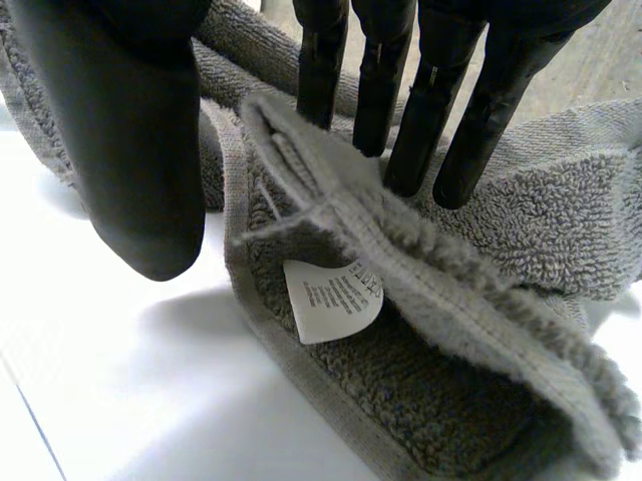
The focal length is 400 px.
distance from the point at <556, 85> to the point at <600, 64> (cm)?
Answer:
4.5 centimeters
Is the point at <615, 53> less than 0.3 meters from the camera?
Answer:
no
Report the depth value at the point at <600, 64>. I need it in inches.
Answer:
Looks like 17.2 inches.
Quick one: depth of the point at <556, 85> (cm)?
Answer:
It's roughly 46.7 centimeters from the lens.
